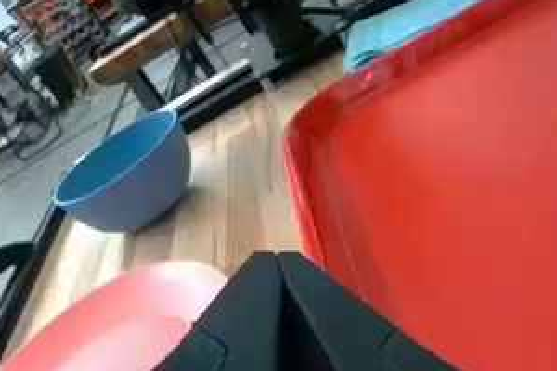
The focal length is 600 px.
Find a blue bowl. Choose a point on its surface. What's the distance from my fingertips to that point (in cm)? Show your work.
Where the fingertips would meet: at (284, 284), depth: about 11.0 cm
Blue bowl: at (123, 184), depth: about 57.6 cm
Ahead = object depth - fingertip depth = 57.6 - 11.0 = 46.6 cm
Right of the fingertips: about -11.1 cm
Down from the fingertips: about -1.4 cm
Straight-line distance = sqrt(ahead^2 + right^2 + down^2) = sqrt(46.6^2 + (-11.1)^2 + (-1.4)^2) = 47.9 cm
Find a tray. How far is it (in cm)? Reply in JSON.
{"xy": [552, 173], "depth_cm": 34.9}
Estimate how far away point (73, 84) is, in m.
5.401
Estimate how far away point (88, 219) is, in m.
0.597
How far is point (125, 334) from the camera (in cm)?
47.1
